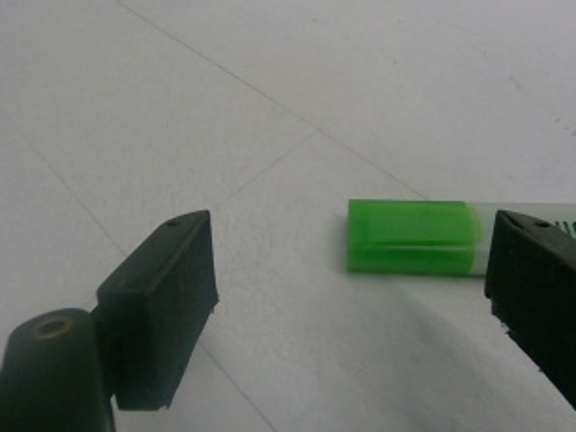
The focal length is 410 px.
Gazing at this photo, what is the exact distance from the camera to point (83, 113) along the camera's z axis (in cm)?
20.0

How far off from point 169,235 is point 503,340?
0.344 feet

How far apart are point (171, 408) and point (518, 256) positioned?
102 millimetres

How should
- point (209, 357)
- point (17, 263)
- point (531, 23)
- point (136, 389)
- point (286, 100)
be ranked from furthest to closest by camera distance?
point (531, 23), point (286, 100), point (17, 263), point (209, 357), point (136, 389)

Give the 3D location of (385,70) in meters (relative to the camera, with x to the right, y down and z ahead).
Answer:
(0.049, -0.074, 0.203)

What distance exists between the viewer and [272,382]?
0.402ft

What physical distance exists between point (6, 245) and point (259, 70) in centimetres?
13.5

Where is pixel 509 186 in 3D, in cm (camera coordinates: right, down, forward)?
(8.8, -1.2, 15.6)

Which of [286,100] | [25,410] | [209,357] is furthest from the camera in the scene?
[286,100]

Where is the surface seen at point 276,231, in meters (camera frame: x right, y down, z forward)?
(-0.004, 0.006, 0.153)

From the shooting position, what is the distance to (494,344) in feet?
0.40

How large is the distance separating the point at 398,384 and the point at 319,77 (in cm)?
14.6

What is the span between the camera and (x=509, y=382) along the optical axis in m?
0.12

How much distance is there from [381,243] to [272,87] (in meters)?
0.11

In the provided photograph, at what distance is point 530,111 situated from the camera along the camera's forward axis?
7.02 inches

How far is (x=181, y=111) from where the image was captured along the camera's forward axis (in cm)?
19.6

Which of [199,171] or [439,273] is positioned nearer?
[439,273]

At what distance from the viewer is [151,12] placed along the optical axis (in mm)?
250

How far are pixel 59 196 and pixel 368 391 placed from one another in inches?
5.55

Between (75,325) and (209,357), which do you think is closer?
(75,325)

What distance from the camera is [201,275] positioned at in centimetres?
9.1

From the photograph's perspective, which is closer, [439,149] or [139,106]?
[439,149]

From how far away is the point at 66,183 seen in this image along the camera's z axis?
0.17 meters
